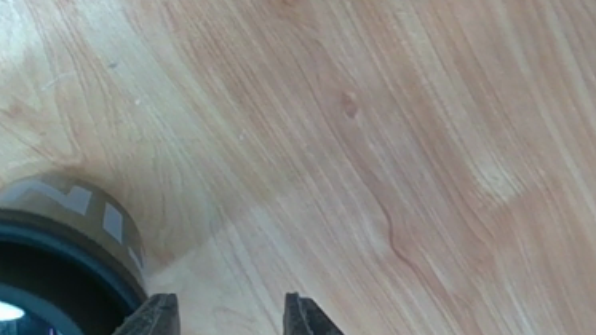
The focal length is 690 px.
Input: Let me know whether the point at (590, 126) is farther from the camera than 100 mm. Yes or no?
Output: yes
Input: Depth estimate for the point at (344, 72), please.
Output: It's roughly 25.5 cm from the lens.
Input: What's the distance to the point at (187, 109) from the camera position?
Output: 25.0 cm.
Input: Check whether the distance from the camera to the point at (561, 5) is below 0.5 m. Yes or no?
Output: yes
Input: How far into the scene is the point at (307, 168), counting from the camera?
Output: Its depth is about 26.2 cm.
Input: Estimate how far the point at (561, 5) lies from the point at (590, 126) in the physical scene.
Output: Looks like 4.7 cm.
